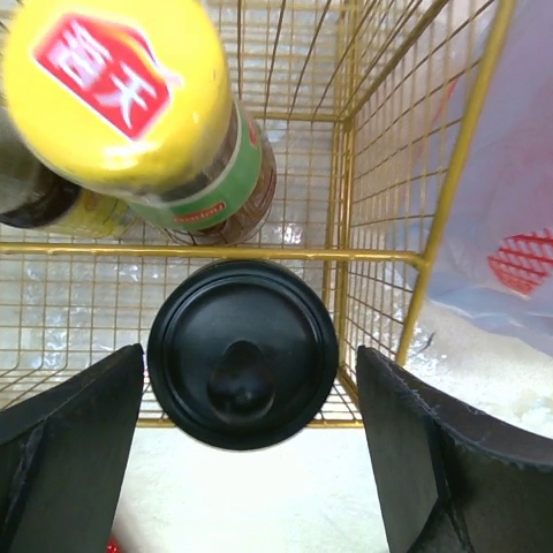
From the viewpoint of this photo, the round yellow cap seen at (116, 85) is 6.5 centimeters away.
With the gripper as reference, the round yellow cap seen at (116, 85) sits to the left.
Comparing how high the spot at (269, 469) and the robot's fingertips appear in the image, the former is lower.
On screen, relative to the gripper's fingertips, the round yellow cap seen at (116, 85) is higher.
